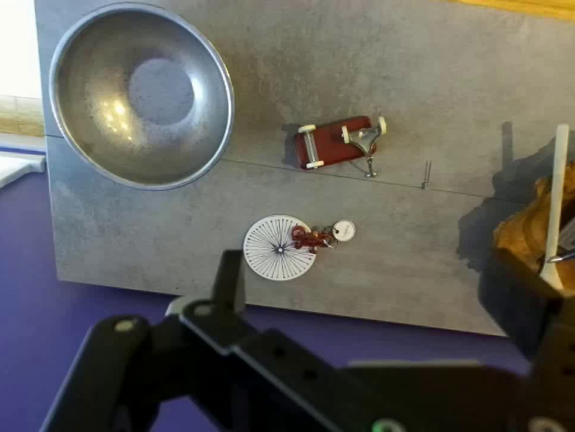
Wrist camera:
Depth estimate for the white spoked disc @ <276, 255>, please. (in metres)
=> 0.623 metres.
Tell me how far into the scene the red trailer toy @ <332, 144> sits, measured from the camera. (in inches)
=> 21.3 inches.
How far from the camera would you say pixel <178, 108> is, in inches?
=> 21.7 inches.
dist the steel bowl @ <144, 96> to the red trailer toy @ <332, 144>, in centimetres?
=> 24.1 centimetres.
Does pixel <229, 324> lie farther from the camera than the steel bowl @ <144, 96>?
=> No.
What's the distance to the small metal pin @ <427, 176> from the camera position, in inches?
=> 22.9 inches.
